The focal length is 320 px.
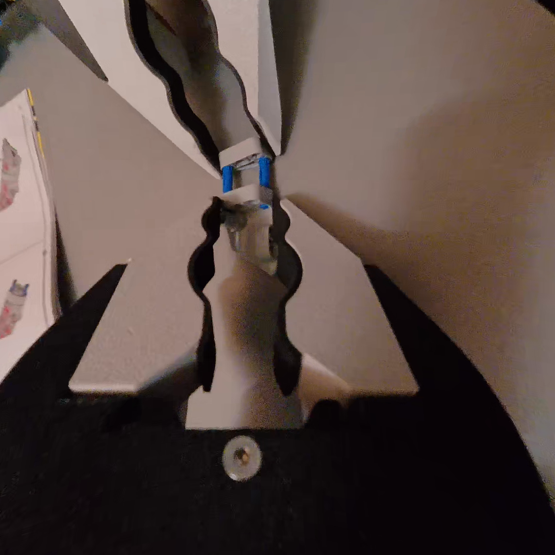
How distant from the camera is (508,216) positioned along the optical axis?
0.427ft

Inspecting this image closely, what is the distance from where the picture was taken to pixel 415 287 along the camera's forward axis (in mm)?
138

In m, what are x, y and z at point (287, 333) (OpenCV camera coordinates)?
(0.002, 0.012, 0.078)

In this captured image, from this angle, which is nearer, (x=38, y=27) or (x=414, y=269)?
(x=414, y=269)

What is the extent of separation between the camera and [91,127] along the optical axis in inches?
7.06

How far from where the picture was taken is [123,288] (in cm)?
8.4

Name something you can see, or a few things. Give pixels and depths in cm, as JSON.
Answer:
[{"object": "beam", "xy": [241, 151], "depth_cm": 14.2}, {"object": "grey table", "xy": [444, 141], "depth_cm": 13.5}]

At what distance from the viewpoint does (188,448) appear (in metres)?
0.054

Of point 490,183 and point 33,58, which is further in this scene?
point 33,58

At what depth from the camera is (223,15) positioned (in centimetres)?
10.5

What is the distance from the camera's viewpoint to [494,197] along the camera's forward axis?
0.131 m

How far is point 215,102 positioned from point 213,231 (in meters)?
0.085

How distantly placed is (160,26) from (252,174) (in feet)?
0.287

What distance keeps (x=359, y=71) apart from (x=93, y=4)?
0.113 metres

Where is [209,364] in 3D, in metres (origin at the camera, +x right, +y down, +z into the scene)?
(-0.016, 0.020, 0.078)

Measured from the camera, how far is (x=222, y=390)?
15.7 cm

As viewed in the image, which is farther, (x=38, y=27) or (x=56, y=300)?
(x=38, y=27)
